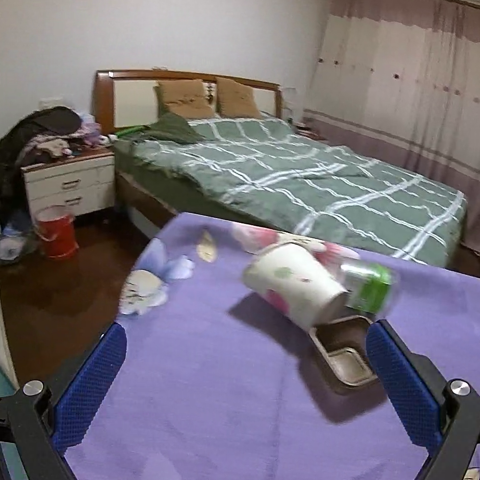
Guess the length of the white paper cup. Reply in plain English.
Around 9.6cm long.
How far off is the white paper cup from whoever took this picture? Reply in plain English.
Roughly 26.9cm.
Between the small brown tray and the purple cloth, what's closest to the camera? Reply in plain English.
the purple cloth
